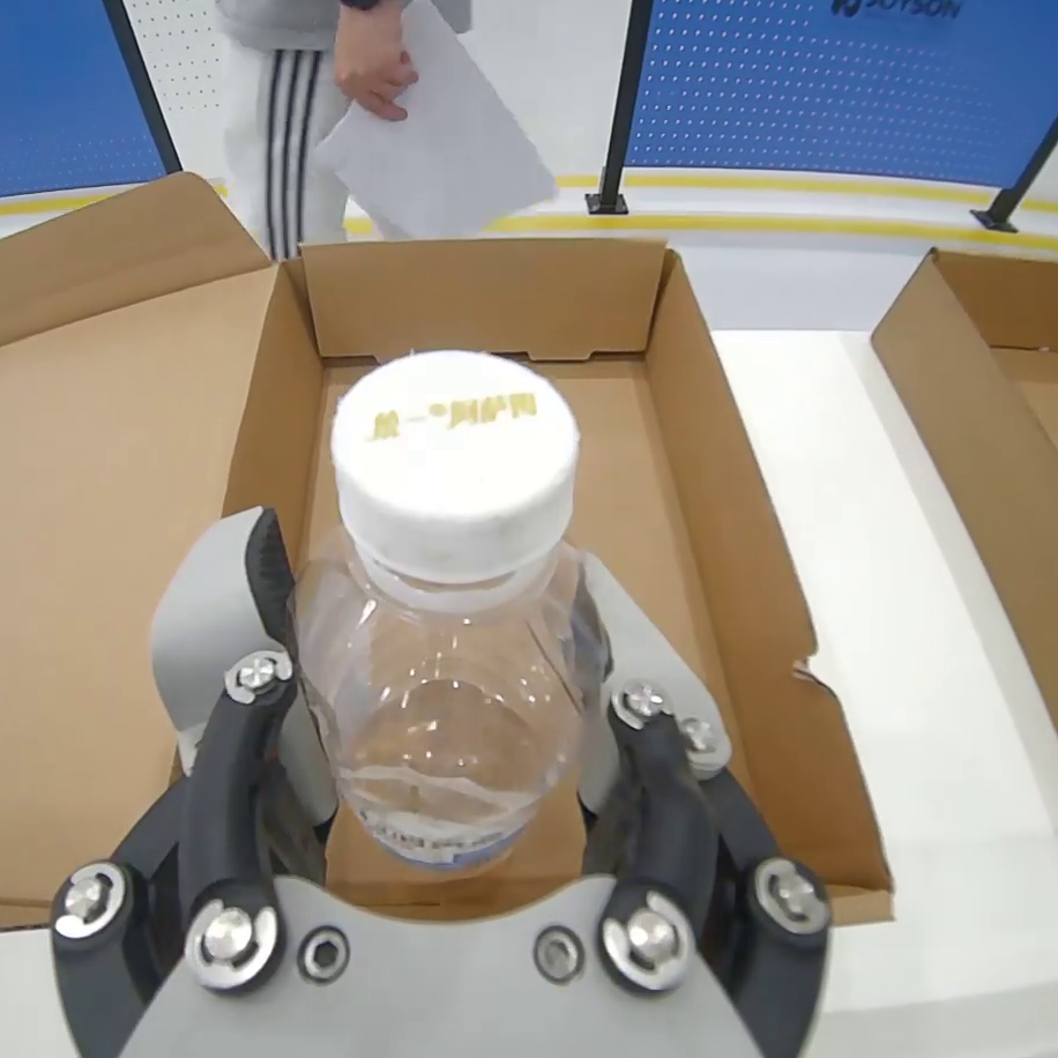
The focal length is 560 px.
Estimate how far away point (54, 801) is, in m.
0.17
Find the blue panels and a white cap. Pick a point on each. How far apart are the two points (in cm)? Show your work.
Blue panels: at (801, 77), depth ~ 161.1 cm
White cap: at (454, 459), depth ~ 8.1 cm
Offset across the image ~ 185.7 cm
Depth offset = 161.1 - 8.1 = 153.0 cm
Distance = sqrt(offset across the image**2 + depth offset**2) = sqrt(185.7**2 + 153.0**2) = 240.6 cm
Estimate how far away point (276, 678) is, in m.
0.09
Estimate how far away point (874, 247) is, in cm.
187.1
